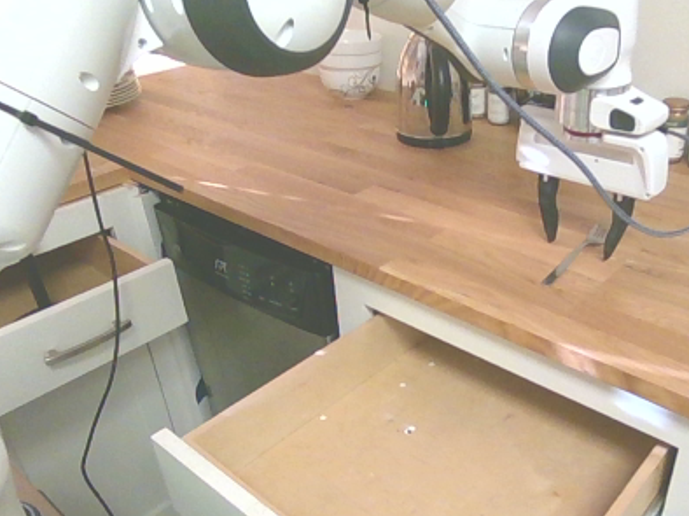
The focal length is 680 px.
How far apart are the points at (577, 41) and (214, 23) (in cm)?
40.8
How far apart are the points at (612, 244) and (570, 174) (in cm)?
10.2
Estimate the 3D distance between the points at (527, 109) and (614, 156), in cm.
14.1
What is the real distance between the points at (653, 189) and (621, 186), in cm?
4.0
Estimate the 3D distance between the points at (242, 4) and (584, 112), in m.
0.500
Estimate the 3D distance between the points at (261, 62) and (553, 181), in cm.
55.6
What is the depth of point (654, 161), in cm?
76.4
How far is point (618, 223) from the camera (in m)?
0.839
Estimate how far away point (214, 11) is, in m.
0.366
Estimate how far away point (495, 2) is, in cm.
72.0
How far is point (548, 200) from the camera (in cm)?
90.1
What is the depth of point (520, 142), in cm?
88.7
